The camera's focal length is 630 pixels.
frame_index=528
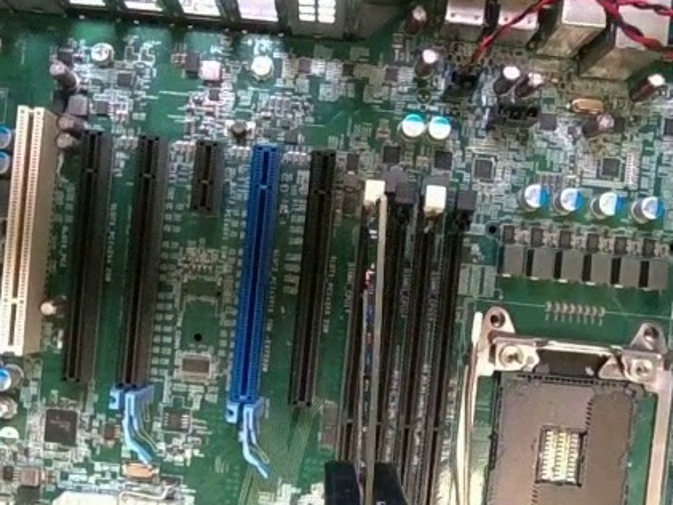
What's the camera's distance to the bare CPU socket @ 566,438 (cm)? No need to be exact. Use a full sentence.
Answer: The bare CPU socket @ 566,438 is at a depth of 23 cm.
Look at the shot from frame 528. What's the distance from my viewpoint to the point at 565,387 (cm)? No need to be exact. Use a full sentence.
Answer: Along the camera's viewing axis, the point at 565,387 is 23 cm out.
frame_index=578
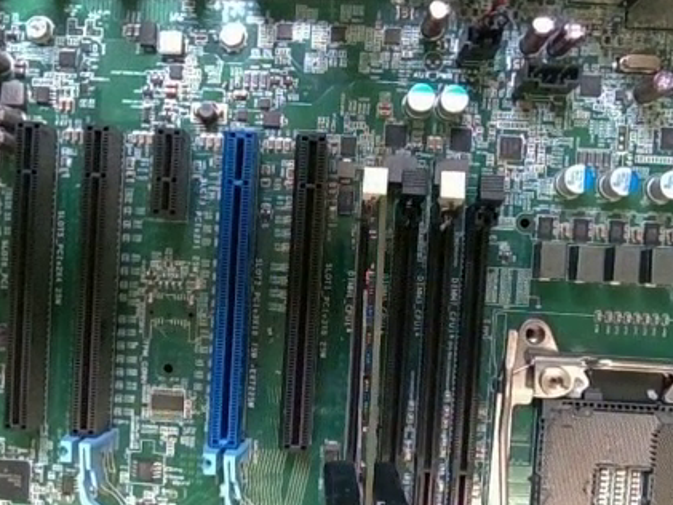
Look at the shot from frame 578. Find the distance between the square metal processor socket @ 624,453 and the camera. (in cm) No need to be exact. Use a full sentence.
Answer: Measured from the camera, the square metal processor socket @ 624,453 is 18 cm away.
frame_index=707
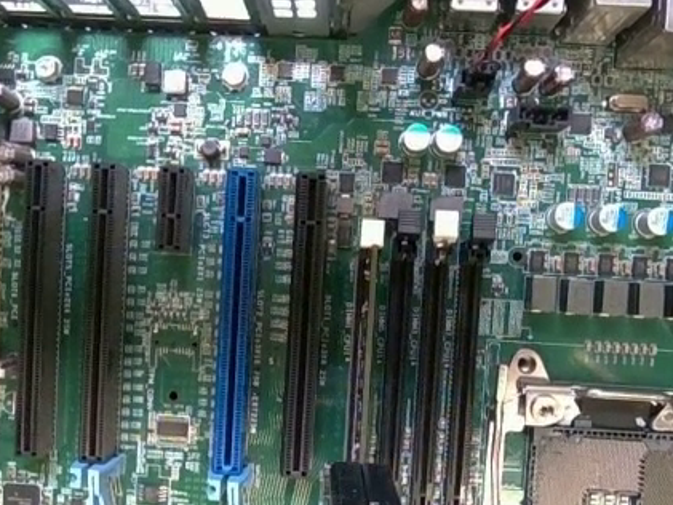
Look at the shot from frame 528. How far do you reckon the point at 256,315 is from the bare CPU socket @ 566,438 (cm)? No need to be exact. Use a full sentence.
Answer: As the crow flies, the point at 256,315 to the bare CPU socket @ 566,438 is 12 cm.
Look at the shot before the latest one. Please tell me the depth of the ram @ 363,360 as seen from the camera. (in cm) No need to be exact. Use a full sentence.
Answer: The camera sees the ram @ 363,360 at a depth of 18 cm.
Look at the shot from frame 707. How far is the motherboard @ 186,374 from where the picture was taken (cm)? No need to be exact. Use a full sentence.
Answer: Seen from the camera, the motherboard @ 186,374 lies at a depth of 19 cm.
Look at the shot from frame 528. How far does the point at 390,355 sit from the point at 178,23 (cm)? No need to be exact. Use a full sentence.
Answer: The point at 178,23 and the point at 390,355 sit about 14 cm from each other.
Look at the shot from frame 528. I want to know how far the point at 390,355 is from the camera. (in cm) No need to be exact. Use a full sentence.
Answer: The image puts the point at 390,355 at a depth of 23 cm.
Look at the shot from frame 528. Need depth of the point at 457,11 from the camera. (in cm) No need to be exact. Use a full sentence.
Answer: The point at 457,11 is at a depth of 22 cm.
